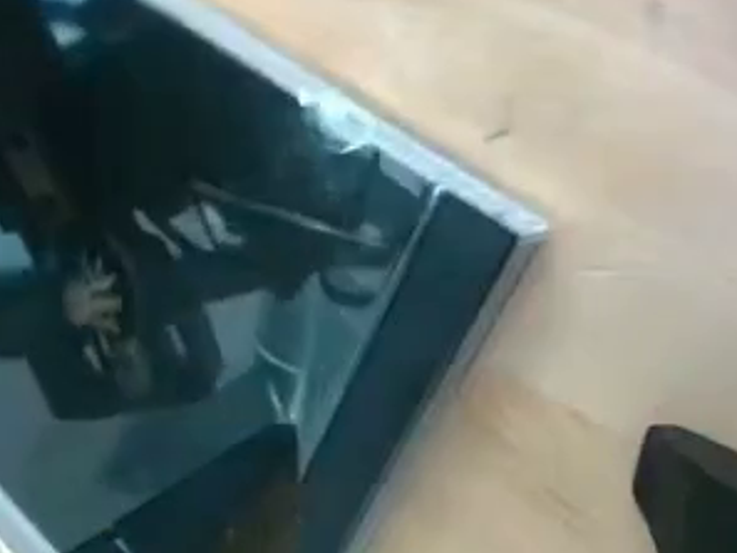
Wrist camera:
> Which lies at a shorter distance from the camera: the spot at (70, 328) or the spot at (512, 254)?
The spot at (512, 254)
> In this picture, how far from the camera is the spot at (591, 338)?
About 10.8 cm
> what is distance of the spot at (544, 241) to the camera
About 11.1 cm
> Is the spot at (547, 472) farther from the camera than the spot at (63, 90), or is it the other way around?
The spot at (63, 90)
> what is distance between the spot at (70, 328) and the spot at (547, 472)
About 9.8 cm
